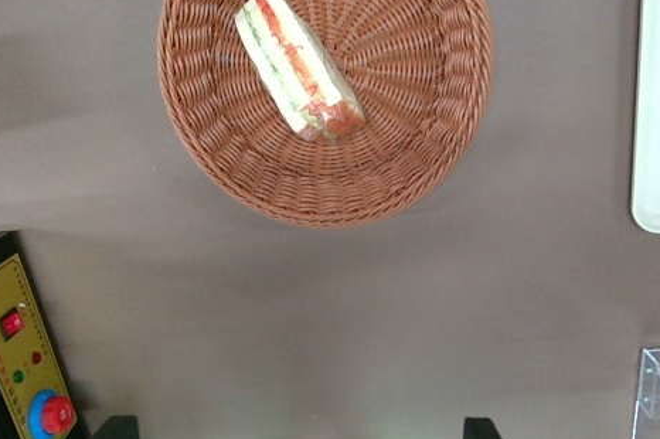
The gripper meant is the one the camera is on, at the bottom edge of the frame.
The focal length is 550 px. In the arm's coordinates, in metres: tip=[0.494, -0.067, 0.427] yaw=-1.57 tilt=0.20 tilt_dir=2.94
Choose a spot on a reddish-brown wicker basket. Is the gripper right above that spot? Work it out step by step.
Reddish-brown wicker basket: at (217, 142)
Spot straight below the gripper: (347, 155)
Gap right in the image: about -0.125 m
Gap up in the image: about 0.019 m
Image right, in the arm's axes = (cos(yaw), sin(yaw)) = (cos(-1.57), sin(-1.57)) = (0.001, -1.000)
Image up, in the arm's axes = (-sin(yaw), cos(yaw)) = (1.000, 0.001)
Move = gap right * image right + gap up * image up = -0.125 * (0.001, -1.000) + 0.019 * (1.000, 0.001) = (0.019, 0.125) m
New position = tip + move = (0.494, -0.067) + (0.019, 0.125) = (0.513, 0.058) m
Length of the move = sqrt(0.019^2 + 0.125^2) = 0.126 m
Lined up (within 0.02 m)? 0.126 >= 0.02, so no
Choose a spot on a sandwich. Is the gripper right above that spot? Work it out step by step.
Sandwich: at (299, 61)
Spot straight below the gripper: (347, 155)
Gap right in the image: about -0.034 m
Gap up in the image: about 0.093 m
Image right, in the arm's axes = (cos(yaw), sin(yaw)) = (cos(-1.57), sin(-1.57)) = (0.001, -1.000)
Image up, in the arm's axes = (-sin(yaw), cos(yaw)) = (1.000, 0.001)
Move = gap right * image right + gap up * image up = -0.034 * (0.001, -1.000) + 0.093 * (1.000, 0.001) = (0.093, 0.034) m
New position = tip + move = (0.494, -0.067) + (0.093, 0.034) = (0.587, -0.033) m
Length of the move = sqrt(0.093^2 + 0.034^2) = 0.099 m
Lined up (within 0.02 m)? 0.099 >= 0.02, so no
